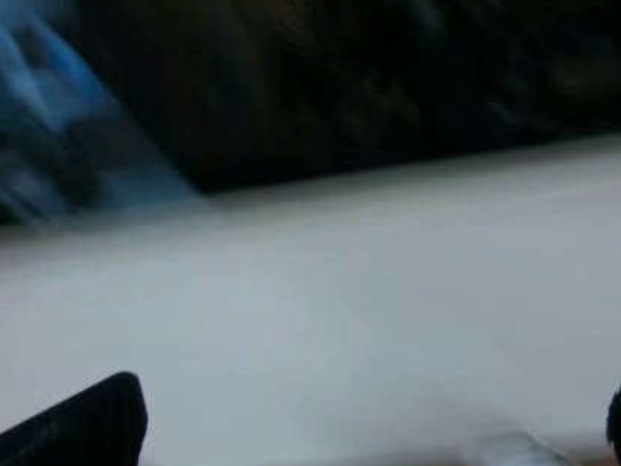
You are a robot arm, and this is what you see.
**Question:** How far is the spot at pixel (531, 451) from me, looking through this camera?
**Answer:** 53.8 cm or so.

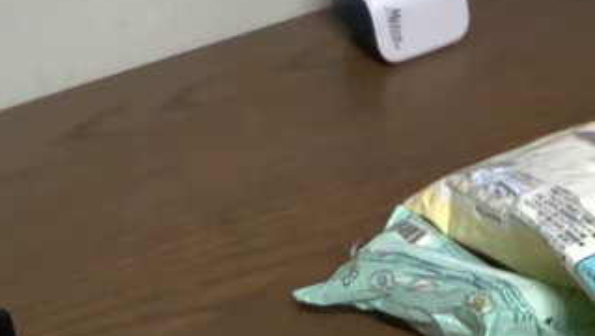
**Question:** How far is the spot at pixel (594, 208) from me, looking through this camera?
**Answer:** 25.1 cm or so.

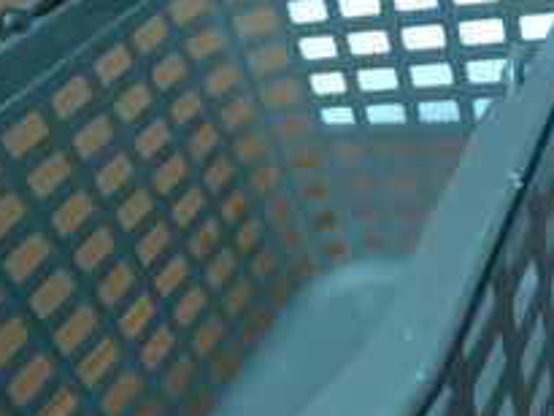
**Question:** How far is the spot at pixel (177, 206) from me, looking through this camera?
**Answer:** 50.3 cm or so.

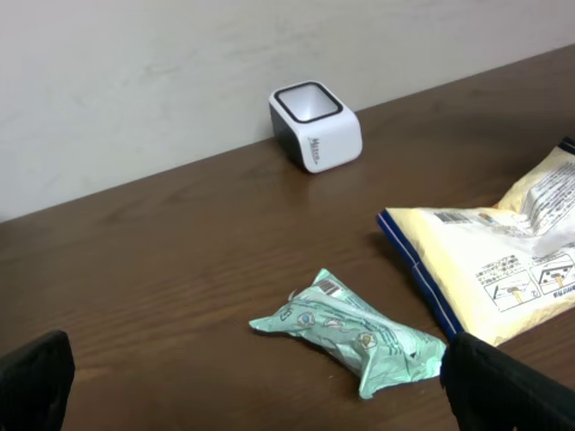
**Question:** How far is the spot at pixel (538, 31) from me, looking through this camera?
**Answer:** 75.8 cm or so.

